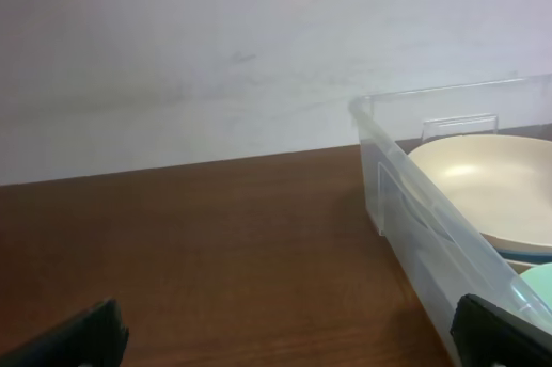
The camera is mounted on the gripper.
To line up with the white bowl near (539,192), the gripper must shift right.
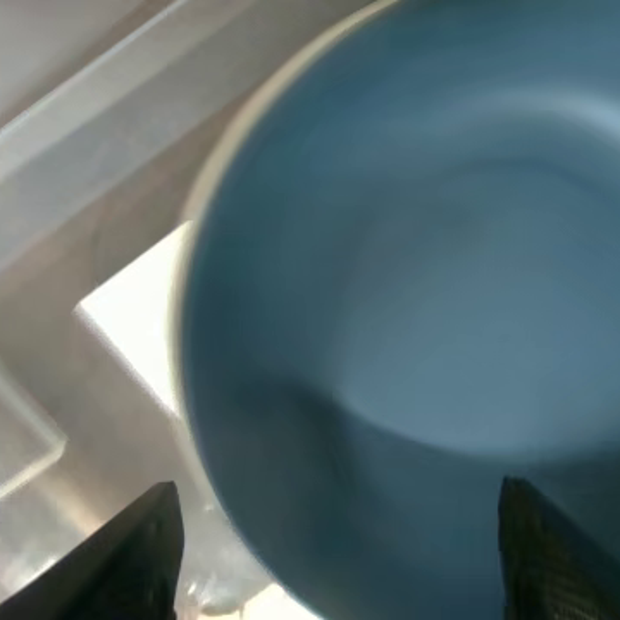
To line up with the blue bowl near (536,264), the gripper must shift right.
